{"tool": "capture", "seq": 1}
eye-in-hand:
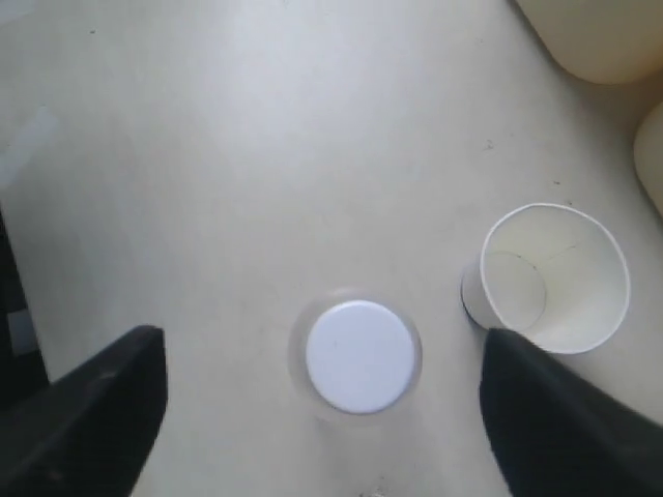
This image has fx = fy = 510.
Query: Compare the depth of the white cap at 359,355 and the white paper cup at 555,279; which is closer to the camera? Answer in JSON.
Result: {"answer": "white cap"}
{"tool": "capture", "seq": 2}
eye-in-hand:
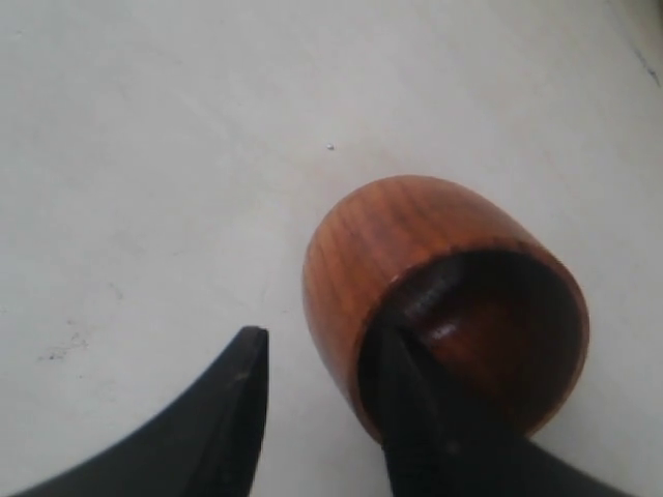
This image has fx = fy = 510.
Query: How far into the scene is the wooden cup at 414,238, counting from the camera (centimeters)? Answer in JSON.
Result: {"answer_cm": 12.8}
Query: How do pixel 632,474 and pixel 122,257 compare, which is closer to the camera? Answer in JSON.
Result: {"answer": "pixel 122,257"}
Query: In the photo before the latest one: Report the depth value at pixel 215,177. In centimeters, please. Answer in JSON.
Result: {"answer_cm": 36.1}
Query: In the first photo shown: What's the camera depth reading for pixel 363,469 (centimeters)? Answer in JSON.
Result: {"answer_cm": 31.3}
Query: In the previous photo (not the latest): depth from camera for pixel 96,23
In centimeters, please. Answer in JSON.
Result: {"answer_cm": 39.5}
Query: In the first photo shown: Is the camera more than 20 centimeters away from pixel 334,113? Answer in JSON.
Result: {"answer": true}
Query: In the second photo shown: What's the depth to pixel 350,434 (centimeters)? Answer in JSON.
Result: {"answer_cm": 22.5}
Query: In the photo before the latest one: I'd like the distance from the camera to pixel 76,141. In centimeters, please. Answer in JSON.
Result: {"answer_cm": 37.1}
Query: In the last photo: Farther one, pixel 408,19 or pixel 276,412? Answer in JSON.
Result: {"answer": "pixel 276,412"}
